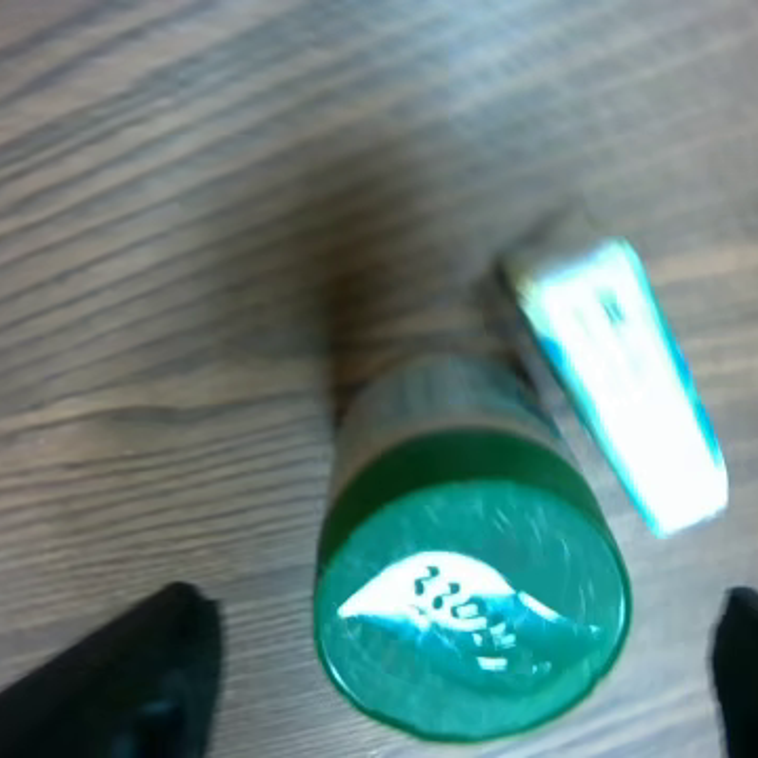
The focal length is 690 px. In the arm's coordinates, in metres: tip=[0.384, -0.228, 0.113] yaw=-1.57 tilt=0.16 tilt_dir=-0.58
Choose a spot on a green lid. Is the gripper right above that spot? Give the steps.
Green lid: at (474, 590)
Spot straight below the gripper: (430, 508)
Gap right in the picture ≈ 0.009 m
Gap up in the picture ≈ -0.017 m
Picture right, in the arm's axes = (cos(yaw), sin(yaw)) = (cos(-1.57), sin(-1.57)) = (0.001, -1.000)
Picture up, in the arm's axes = (-sin(yaw), cos(yaw)) = (1.000, 0.001)
Move = gap right * picture right + gap up * picture up = 0.009 * (0.001, -1.000) + (-0.017) * (1.000, 0.001) = (-0.017, -0.009) m
Target = tip + move = (0.384, -0.228) + (-0.017, -0.009) = (0.367, -0.237) m
Length of the move = sqrt((-0.017)^2 + (-0.009)^2) = 0.019 m
Lined up (within 0.02 m)? 0.019 < 0.02, so yes
